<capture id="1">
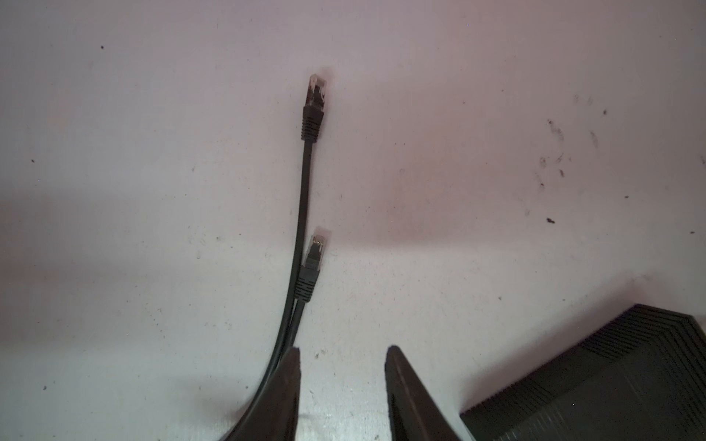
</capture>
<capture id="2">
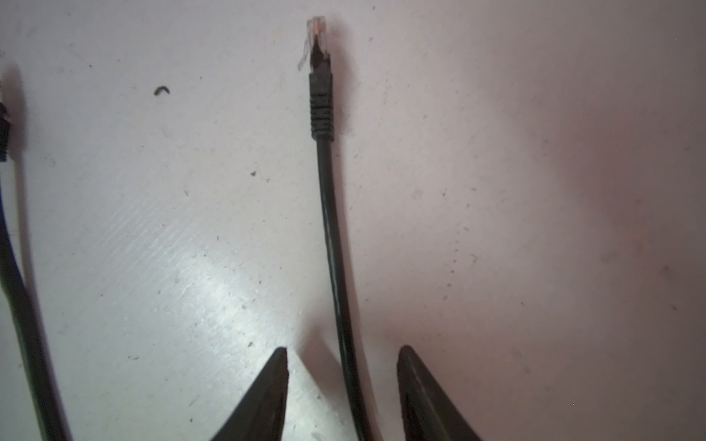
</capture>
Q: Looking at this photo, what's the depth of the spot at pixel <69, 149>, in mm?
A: 126
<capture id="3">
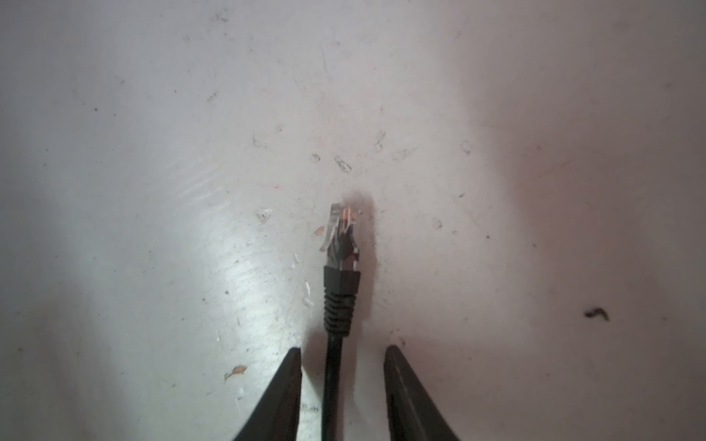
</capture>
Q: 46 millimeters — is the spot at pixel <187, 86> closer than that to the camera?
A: No.
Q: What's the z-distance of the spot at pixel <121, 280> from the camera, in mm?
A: 112
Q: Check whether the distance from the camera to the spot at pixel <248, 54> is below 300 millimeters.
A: Yes.
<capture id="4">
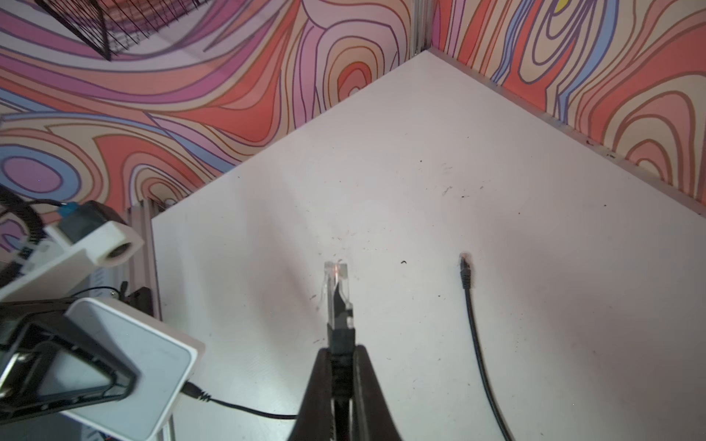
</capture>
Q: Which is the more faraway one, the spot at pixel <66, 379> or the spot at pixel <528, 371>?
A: spot at pixel <528, 371>
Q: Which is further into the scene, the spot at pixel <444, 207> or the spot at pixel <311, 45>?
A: spot at pixel <311, 45>
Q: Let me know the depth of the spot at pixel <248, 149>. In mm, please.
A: 597
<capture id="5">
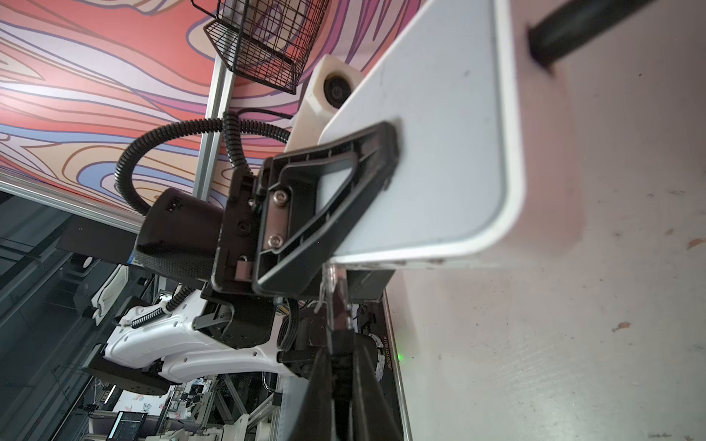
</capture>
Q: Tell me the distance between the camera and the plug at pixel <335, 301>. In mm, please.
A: 91
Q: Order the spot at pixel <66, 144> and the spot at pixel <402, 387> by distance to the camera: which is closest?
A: spot at pixel <402, 387>
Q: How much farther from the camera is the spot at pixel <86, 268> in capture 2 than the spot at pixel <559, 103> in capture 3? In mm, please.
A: 32
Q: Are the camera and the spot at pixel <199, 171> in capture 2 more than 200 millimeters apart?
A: No.
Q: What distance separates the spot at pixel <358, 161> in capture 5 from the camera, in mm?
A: 79
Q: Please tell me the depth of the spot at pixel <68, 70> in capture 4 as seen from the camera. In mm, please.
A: 370
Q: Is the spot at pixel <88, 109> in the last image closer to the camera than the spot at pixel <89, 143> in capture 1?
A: No.
